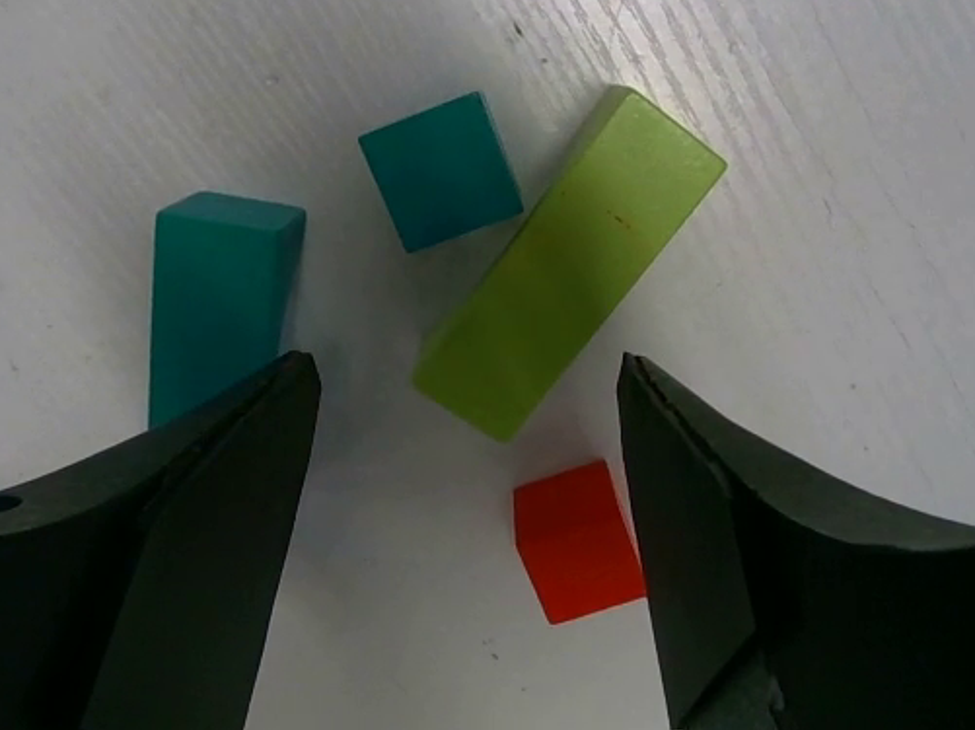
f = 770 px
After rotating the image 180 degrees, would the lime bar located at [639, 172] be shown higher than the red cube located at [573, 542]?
No
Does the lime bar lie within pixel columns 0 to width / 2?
No
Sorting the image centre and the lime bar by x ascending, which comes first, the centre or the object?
The centre
